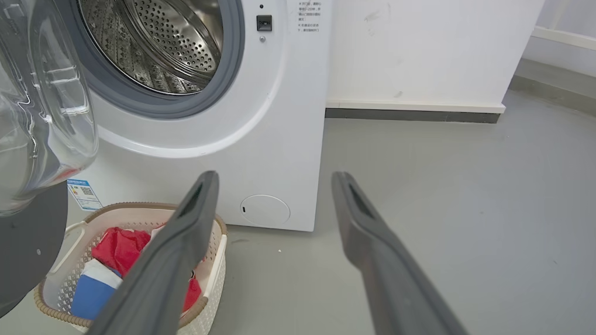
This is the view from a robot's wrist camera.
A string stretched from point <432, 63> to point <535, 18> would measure 0.305 m.
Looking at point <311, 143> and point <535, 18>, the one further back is point <535, 18>.
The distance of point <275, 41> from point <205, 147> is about 0.247 m.
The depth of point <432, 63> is 1.009 m.
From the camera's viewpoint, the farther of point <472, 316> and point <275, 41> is point <472, 316>.
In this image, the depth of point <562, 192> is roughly 0.849 m.
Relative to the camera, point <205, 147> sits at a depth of 0.553 m.
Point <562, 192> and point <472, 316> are 0.530 m apart.
